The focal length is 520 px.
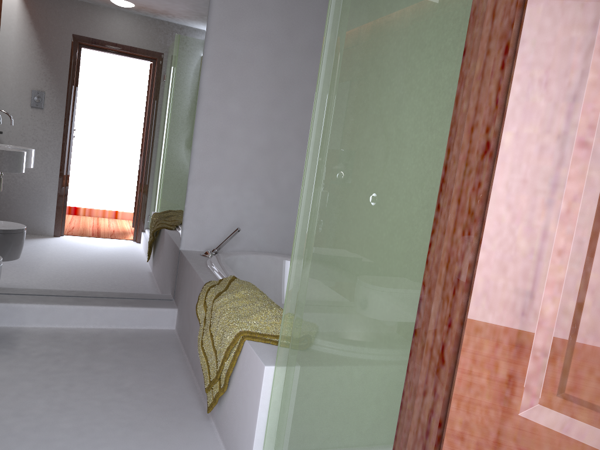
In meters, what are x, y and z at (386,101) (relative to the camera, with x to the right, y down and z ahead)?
(0.20, -0.29, 1.20)

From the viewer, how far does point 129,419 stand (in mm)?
2040

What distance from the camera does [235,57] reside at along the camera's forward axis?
10.4 ft

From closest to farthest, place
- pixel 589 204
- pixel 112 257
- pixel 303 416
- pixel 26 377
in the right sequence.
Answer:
pixel 589 204, pixel 303 416, pixel 26 377, pixel 112 257

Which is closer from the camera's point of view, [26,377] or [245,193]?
[26,377]

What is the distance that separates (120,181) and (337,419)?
2.21 meters

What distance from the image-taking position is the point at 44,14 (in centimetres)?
275

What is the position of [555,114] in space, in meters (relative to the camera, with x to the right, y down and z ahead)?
(0.29, -0.13, 0.60)

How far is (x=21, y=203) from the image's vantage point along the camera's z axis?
2.86 meters

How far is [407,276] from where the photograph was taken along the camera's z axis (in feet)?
3.47

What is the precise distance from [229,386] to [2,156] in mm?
1850

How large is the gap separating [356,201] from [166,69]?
2131mm

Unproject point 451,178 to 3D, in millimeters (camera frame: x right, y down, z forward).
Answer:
(233, -72, 800)

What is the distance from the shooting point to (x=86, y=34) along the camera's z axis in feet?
9.32

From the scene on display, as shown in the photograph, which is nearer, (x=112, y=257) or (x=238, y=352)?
(x=238, y=352)

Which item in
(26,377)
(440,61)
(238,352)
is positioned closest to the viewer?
(440,61)

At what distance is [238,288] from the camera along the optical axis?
7.48 ft

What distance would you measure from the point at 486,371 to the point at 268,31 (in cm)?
295

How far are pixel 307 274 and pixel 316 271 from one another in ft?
0.19

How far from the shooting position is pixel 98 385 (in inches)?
89.9

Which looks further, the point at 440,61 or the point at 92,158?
the point at 92,158

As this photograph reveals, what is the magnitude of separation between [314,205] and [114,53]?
1.97m

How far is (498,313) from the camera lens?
25.2 inches
